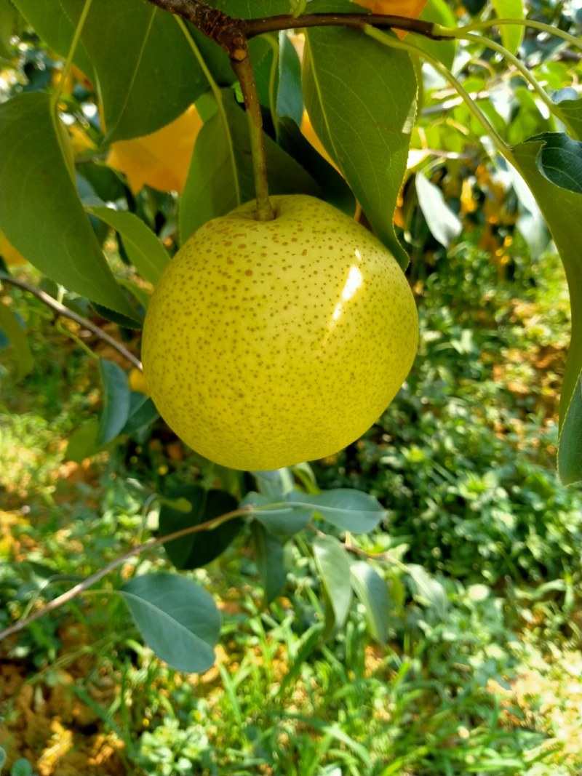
A straight line from the pear stem at (255, 136) to the green leaf at (364, 116) would be 41 mm long.
Looking through the camera, the green leaf at (364, 116) is about 313 mm away.
The range from the camera to the yellow pear at (277, 334) is 281 mm.
